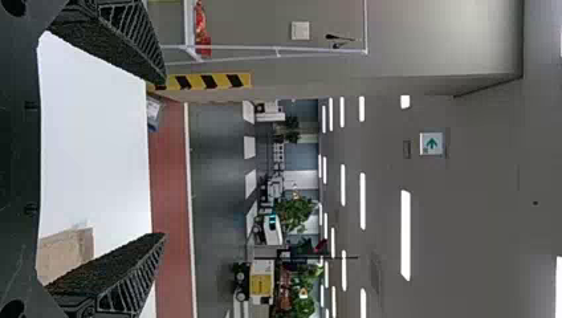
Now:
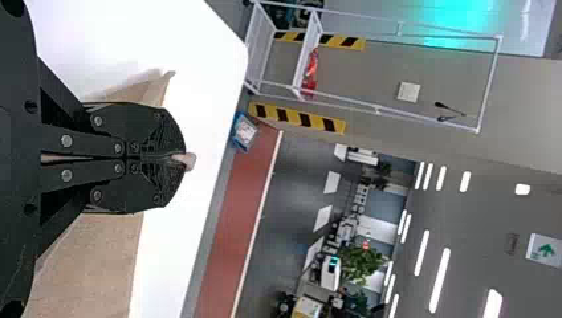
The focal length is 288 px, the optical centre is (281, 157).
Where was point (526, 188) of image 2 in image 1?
[407, 99]
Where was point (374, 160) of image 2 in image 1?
[281, 116]
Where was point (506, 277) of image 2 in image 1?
[410, 176]
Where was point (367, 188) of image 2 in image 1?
[282, 145]
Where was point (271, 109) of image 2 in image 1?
[169, 79]
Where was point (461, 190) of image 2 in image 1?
[361, 119]
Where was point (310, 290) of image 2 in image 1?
[259, 252]
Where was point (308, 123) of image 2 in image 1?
[213, 84]
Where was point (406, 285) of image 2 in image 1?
[337, 217]
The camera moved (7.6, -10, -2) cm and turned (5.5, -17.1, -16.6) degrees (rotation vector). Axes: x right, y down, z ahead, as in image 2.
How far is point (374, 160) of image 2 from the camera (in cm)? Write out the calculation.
In image 1: (281, 116)
Lens distortion: small
Corrected for the turn = (281, 116) rotated by (-5.5, 17.1, 16.6) degrees = (376, 157)
Shift in y = 157 - 160 = -3 px, too small to triangulate
Depth ≈ 901.1 cm
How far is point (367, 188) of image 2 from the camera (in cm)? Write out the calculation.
In image 1: (282, 145)
Lens distortion: small
Corrected for the turn = (282, 145) rotated by (-5.5, 17.1, 16.6) degrees = (369, 186)
Shift in x = 369 - 367 = 2 px, too small to triangulate
Depth ≈ 1439.5 cm
